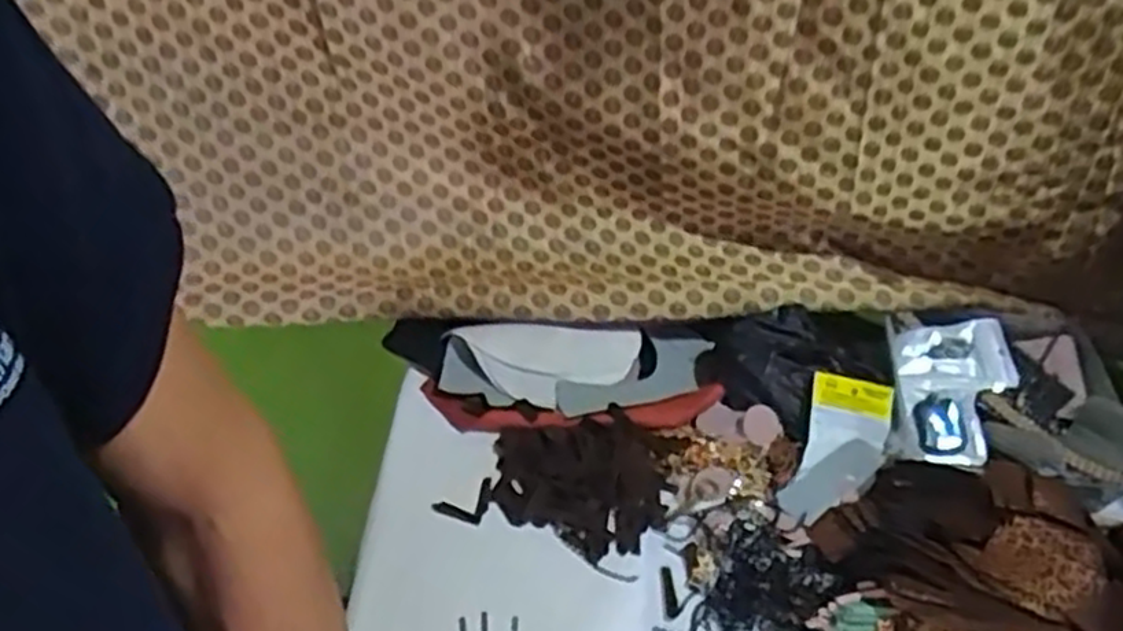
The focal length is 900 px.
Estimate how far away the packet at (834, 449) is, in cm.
76.5
